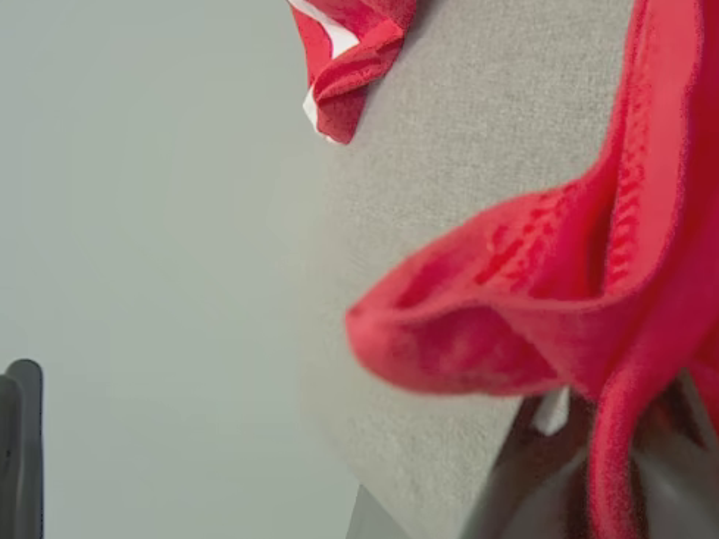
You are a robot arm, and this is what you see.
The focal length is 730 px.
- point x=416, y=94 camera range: 38 cm
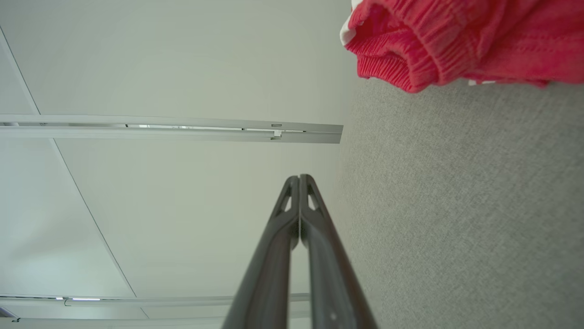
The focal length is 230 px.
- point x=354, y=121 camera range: 36 cm
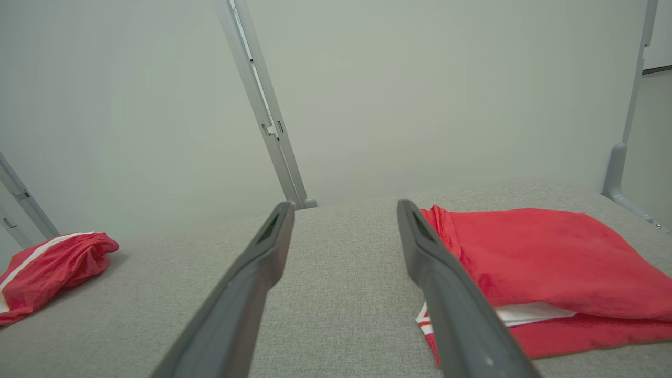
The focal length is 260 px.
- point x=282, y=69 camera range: 70 cm
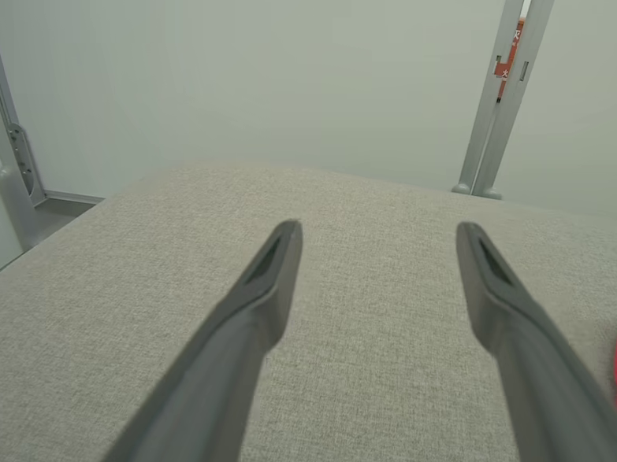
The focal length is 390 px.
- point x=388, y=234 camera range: 37 cm
